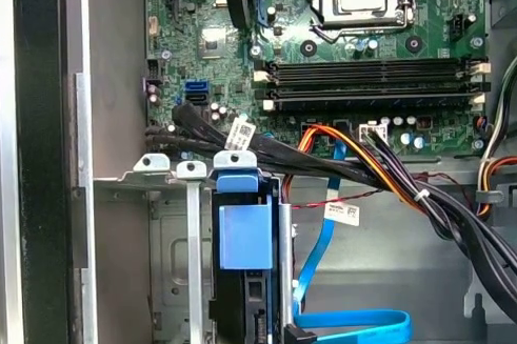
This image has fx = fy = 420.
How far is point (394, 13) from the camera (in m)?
0.292
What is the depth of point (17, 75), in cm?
15.6
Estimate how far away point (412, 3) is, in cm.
29.2
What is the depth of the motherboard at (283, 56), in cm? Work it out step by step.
Real size ≈ 24.1 cm
Edge pixels: (147, 56), (484, 56)
Size in the image = 484 - 147 = 337 px
Distance from the camera = focal length * real size / size in the image = 420 * 24.1 / 337 = 30.0 cm
